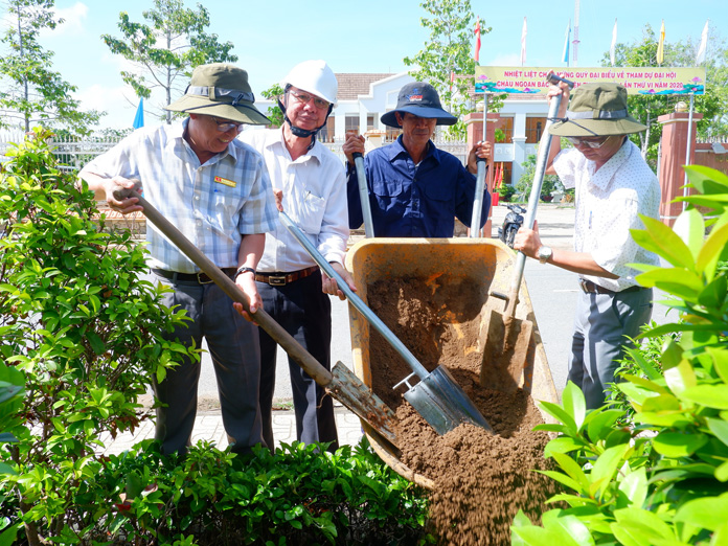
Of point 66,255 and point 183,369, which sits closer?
point 66,255

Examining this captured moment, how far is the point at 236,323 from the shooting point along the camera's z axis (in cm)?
277

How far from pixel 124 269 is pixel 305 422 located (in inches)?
60.1

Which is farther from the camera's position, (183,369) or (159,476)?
(183,369)

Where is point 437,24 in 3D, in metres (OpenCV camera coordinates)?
(2.18, -7.33, 16.90)

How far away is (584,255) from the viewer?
106 inches

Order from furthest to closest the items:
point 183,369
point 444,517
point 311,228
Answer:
point 311,228 → point 183,369 → point 444,517

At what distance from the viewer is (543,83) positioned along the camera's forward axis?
17027mm

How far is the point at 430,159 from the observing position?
140 inches

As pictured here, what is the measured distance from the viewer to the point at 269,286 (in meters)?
3.20

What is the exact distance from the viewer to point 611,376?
9.11 feet

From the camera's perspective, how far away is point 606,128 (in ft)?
8.94

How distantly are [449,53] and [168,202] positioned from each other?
617 inches

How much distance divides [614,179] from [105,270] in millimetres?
2271

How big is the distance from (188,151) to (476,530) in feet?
6.73

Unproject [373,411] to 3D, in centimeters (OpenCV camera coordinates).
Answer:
(4, 55, 228)

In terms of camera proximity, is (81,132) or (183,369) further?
(81,132)

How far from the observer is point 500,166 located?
30.9 meters

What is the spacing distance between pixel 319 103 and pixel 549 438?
206 cm

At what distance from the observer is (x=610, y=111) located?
9.14ft

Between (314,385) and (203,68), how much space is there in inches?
68.9

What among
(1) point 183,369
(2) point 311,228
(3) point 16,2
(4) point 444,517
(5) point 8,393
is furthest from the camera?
(3) point 16,2

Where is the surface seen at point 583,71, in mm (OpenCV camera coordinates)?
(7012, -6443, 18317)
